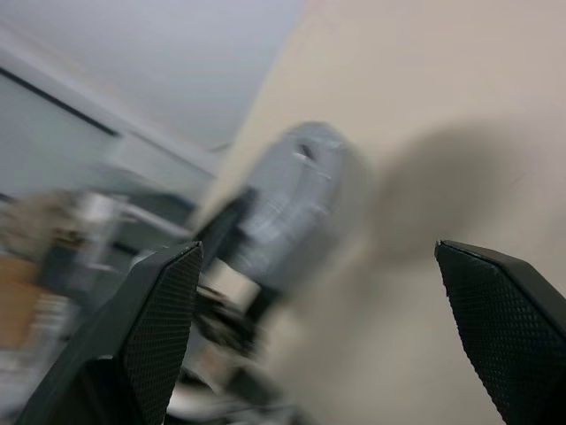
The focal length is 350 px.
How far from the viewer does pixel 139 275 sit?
75 mm

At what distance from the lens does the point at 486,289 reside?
0.253 ft

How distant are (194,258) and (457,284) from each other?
0.069 m

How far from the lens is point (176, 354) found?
81 millimetres

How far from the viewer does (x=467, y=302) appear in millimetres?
85

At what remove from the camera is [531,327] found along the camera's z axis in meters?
0.063

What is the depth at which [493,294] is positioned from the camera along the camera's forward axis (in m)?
0.075

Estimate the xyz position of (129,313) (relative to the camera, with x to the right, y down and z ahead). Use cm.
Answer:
(-2.7, 1.8, 6.2)

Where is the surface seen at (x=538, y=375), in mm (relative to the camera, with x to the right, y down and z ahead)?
(46, 29, 62)

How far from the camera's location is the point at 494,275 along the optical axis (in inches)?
2.93

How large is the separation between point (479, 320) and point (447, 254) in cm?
2.1

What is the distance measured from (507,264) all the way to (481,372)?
26 mm

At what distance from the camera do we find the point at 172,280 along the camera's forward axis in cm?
7.6

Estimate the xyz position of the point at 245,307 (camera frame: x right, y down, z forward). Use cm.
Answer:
(-1.8, 5.0, 18.6)

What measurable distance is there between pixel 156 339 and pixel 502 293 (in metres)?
0.071

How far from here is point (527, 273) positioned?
0.072m

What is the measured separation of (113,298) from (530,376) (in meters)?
0.080
